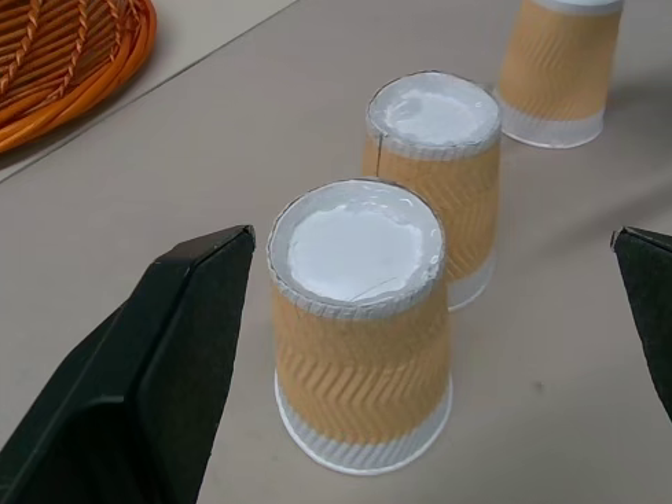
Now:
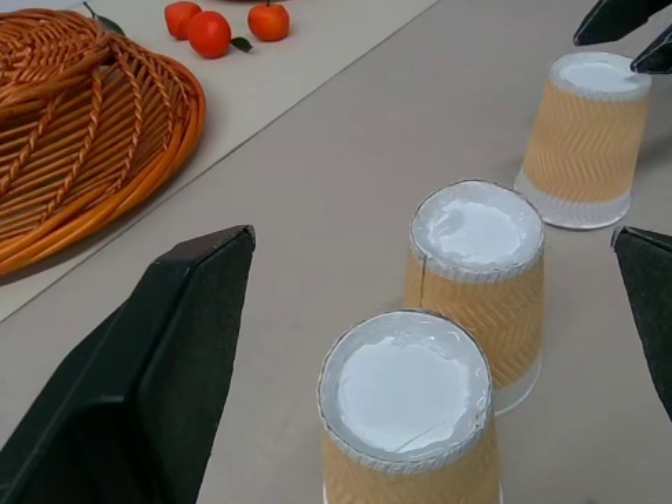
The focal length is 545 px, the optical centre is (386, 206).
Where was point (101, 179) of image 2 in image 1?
[41, 84]
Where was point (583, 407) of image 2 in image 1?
[534, 302]
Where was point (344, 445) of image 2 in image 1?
[293, 297]
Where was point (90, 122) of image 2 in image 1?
[28, 23]
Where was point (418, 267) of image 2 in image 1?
[374, 147]
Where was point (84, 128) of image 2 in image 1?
[22, 28]
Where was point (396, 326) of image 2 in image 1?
[350, 193]
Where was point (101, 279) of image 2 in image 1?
[42, 186]
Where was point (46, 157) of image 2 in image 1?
out of view
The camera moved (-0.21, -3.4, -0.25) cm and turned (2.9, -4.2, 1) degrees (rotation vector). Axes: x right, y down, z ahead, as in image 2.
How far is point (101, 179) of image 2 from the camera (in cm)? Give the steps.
Same point in image 1: (41, 84)
Lens distortion: small
Corrected for the turn = (41, 84) rotated by (-2.9, 4.2, -1) degrees = (96, 122)
Parallax in y = 122 − 179 = -57 px
Pixels from centre = 122 − 206 = -84 px
Depth = (focal length × move down − pixels from centre × move ahead) ÷ parallax = (545 × (-3.4) − (-84) × (-0.25)) ÷ (-57) = (-1853 − 21) ÷ (-57) = -1874 ÷ (-57) = 32.9 cm
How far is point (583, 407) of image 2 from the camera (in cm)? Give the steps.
Same point in image 1: (534, 302)
Lens distortion: small
Corrected for the turn = (534, 302) rotated by (-2.9, 4.2, -1) degrees = (582, 330)
Parallax in y = 330 − 407 = -77 px
Pixels from centre = 330 − 206 = 124 px
Depth = (focal length × move down − pixels from centre × move ahead) ÷ parallax = (545 × (-3.4) − 124 × (-0.25)) ÷ (-77) = (-1853 − (-31)) ÷ (-77) = -1822 ÷ (-77) = 23.7 cm
